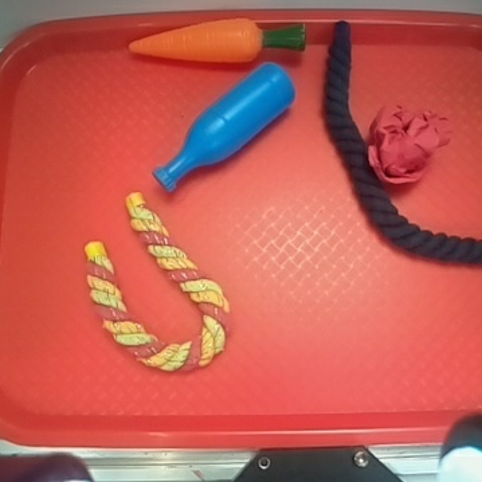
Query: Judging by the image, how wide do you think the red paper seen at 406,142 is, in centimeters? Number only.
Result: 4.8
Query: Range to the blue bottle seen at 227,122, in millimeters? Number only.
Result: 286
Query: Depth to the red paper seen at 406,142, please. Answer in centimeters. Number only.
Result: 26.9
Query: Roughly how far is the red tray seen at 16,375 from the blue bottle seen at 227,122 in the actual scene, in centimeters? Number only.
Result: 21.7
